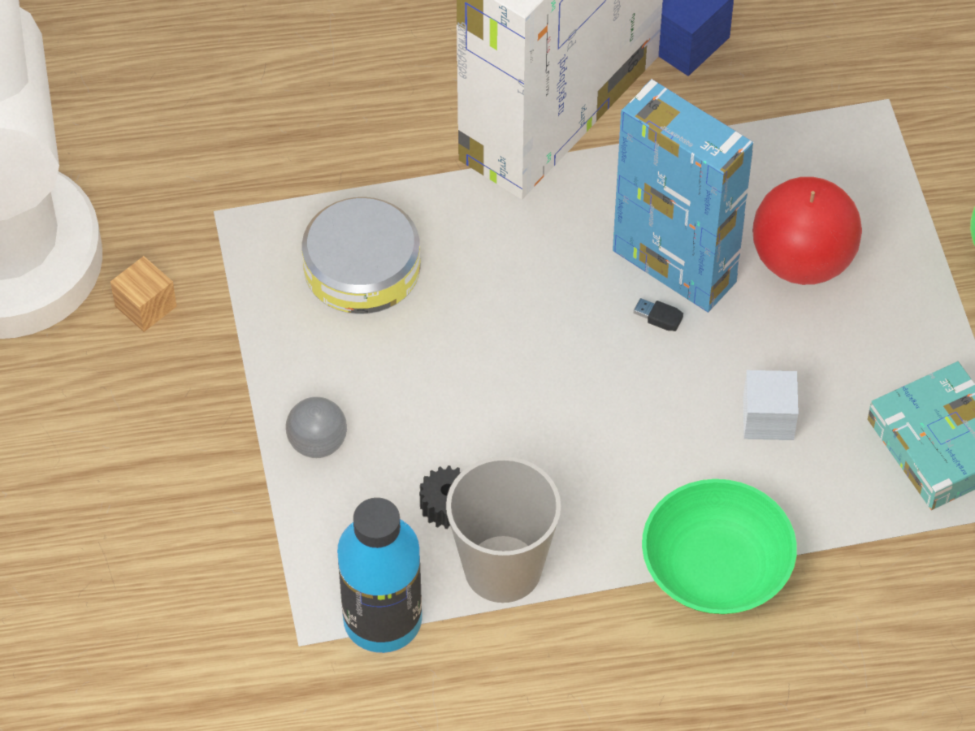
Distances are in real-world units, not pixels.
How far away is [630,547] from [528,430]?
117mm

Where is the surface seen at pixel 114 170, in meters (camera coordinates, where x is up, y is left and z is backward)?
(0.146, 0.278, -2.243)

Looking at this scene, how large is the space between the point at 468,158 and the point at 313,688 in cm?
44.5

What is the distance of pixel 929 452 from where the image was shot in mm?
2077

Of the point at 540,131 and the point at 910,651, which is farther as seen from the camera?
the point at 540,131

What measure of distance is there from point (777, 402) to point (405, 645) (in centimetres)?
31.1

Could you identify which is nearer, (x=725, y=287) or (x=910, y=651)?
(x=910, y=651)

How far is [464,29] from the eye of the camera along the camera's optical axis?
2.112 metres

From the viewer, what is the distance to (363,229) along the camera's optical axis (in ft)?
7.117

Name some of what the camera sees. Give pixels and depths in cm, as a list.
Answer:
- block (770, 404): 208.7 cm
- ball (316, 427): 207.2 cm

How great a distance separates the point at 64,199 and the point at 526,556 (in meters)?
0.464

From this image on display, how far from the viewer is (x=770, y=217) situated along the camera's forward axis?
2143mm

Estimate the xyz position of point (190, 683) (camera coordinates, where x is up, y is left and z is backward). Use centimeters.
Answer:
(-21.2, 19.8, -200.9)

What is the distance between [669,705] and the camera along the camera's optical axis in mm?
2000

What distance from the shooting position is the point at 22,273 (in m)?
2.146

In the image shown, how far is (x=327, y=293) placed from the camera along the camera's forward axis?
215.7 cm

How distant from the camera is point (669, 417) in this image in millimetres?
2123
